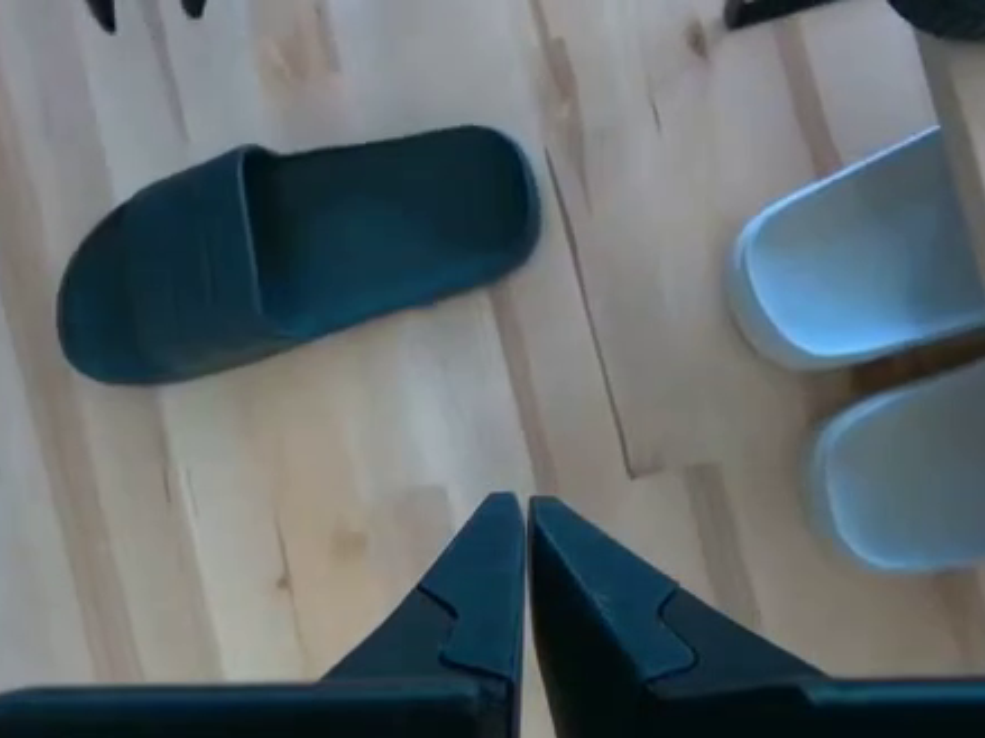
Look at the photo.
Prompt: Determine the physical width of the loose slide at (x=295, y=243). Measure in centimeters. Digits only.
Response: 8.9

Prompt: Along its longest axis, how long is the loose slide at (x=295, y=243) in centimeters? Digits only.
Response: 23.9

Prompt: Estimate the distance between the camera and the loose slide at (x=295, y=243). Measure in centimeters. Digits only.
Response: 34.3

